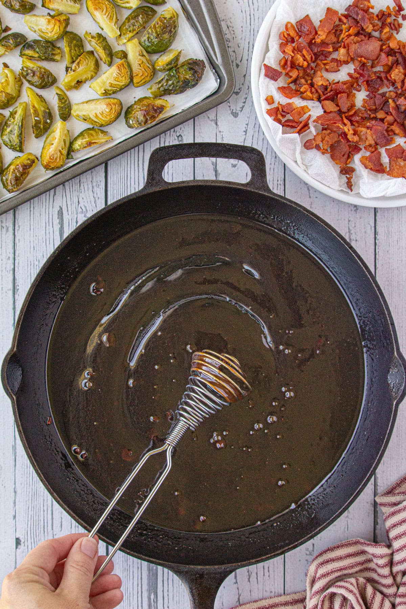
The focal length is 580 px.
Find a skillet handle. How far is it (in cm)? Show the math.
Position in the image: (207, 152)
Edges: (150, 160), (264, 162)
Apparent size = √((264 - 150)² + (162 - 160)²) = 114 px
Actual size ≈ 9.1 cm
Depth = focal length × actual size / apparent size = 580 × 9.1 / 114 = 46.3 cm
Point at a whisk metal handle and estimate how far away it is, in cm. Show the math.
Position in the image: (128, 481)
Edges: (92, 580), (181, 421)
Apparent size = √((181 - 92)² + (580 - 421)²) = 182 px
Actual size ≈ 14.1 cm
Depth = focal length × actual size / apparent size = 580 × 14.1 / 182 = 44.9 cm
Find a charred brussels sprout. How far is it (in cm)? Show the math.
Position in the image: (179, 79)
Edges: (151, 94), (205, 64)
Apparent size = √((205 - 151)² + (94 - 64)²) = 62 px
Actual size ≈ 5.1 cm
Depth = focal length × actual size / apparent size = 580 × 5.1 / 62 = 47.7 cm
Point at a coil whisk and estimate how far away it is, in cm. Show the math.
Position in the image: (189, 414)
Edges: (94, 578), (231, 356)
Apparent size = √((231 - 94)² + (578 - 356)²) = 261 px
Actual size ≈ 21.3 cm
Depth = focal length × actual size / apparent size = 580 × 21.3 / 261 = 47.3 cm
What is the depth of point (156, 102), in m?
0.477
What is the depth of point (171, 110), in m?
0.487
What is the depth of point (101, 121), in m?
0.478
